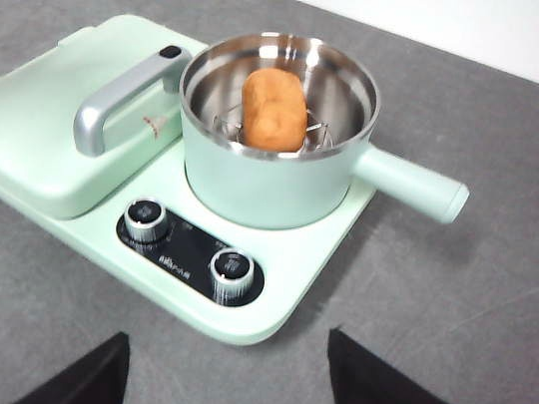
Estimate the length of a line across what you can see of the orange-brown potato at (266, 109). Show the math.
True span ≈ 5.1 cm
Edge pixels: (243, 109), (305, 109)
Apparent span = 305 - 243 = 62 px
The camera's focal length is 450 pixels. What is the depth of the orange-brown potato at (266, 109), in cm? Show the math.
Depth = focal length · true span / apparent span = 450 · 5.1 / 62 = 37.0 cm
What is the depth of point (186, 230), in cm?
36.9
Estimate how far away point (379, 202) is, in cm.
47.3
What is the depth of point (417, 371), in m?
0.364
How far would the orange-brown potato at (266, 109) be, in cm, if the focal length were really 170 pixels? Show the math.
Depth = focal length · true span / apparent span = 170 · 5.1 / 62 = 14.0 cm
